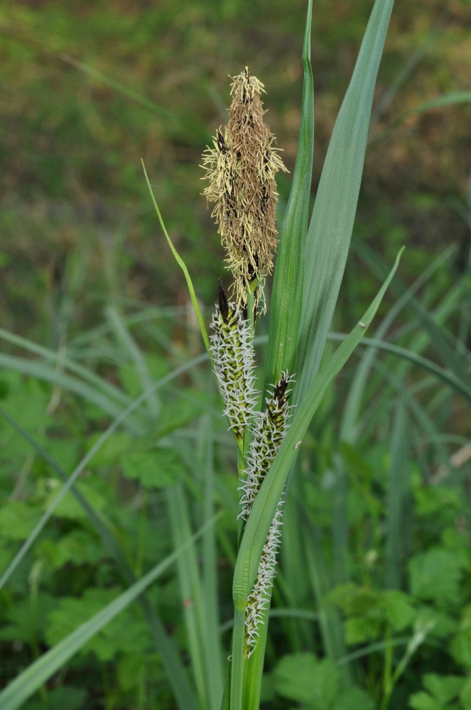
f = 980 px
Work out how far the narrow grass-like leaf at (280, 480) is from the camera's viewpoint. ~0.180 m
